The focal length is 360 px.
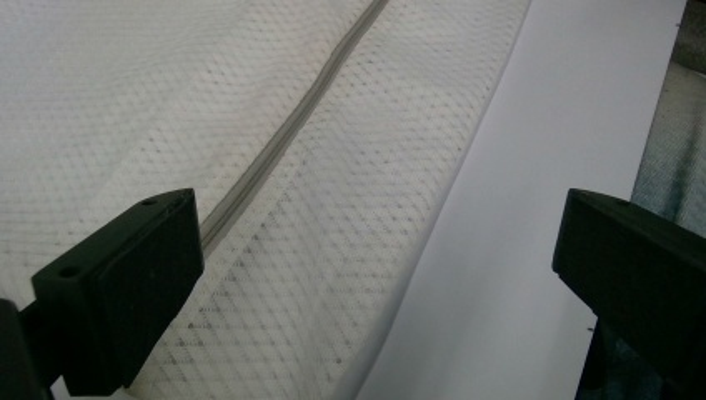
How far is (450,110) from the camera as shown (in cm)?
19.5

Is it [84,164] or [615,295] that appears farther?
[84,164]

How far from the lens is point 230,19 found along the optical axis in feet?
0.709

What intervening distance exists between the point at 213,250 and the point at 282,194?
0.041 metres

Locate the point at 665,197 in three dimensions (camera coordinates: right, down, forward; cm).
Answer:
(20.1, -0.2, 23.1)

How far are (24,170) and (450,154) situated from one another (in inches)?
8.55

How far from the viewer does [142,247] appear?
0.069 metres

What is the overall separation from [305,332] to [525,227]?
0.365ft

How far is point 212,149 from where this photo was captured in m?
0.187

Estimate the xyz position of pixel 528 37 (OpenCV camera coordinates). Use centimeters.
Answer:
(10.6, -9.8, 21.7)

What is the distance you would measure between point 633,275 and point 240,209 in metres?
0.150

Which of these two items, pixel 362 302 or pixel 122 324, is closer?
pixel 122 324

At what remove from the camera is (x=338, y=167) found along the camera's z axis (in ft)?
0.598

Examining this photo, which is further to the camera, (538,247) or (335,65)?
(335,65)

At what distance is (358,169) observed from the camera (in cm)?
18.2

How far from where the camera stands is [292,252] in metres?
0.165

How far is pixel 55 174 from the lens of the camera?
18.2 centimetres
